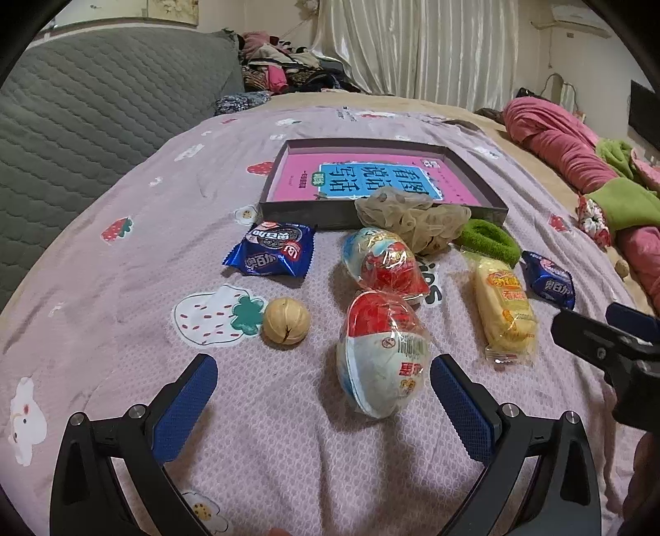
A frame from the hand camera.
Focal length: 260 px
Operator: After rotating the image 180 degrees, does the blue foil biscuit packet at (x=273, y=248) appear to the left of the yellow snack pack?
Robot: no
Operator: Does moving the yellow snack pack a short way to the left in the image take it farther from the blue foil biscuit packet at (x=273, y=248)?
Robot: no
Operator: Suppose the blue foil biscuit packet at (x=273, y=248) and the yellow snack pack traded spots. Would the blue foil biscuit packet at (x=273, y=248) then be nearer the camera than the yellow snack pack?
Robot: yes
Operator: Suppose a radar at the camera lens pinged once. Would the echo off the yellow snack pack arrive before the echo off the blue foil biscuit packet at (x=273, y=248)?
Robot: yes
